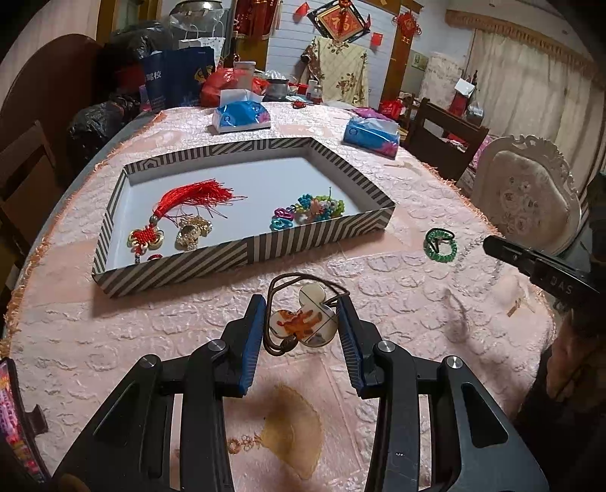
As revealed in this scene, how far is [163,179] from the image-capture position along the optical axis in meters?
0.305

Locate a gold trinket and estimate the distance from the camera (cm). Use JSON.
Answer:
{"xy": [191, 233], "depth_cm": 22.0}

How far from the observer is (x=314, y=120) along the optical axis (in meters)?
0.642

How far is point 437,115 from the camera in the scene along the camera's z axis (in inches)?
31.78

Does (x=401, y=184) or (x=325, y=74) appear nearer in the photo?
(x=401, y=184)

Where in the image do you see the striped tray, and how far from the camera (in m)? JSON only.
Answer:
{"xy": [246, 253], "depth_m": 0.204}

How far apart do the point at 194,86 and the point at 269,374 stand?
3.115ft

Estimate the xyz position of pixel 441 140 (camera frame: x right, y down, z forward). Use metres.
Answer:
(0.621, -0.469, 0.810)

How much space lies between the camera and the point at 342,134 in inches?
22.20

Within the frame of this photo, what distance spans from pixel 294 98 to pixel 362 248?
866 mm

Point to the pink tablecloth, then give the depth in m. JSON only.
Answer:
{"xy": [151, 322], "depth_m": 0.160}

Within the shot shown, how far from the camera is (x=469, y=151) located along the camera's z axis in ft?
2.254

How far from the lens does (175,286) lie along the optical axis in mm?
189

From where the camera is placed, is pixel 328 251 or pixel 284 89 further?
pixel 284 89

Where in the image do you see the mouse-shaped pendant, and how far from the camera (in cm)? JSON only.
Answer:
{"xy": [305, 322], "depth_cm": 11.9}

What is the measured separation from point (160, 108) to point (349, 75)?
105.78 inches

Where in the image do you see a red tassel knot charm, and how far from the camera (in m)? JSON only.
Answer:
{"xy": [180, 196], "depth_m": 0.267}

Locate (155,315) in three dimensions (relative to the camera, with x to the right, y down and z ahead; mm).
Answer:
(-123, 58, 165)

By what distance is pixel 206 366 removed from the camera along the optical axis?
0.066 meters

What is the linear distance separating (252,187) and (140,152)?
1.001 feet

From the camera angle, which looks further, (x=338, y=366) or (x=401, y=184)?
(x=401, y=184)

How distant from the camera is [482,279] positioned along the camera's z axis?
0.246m
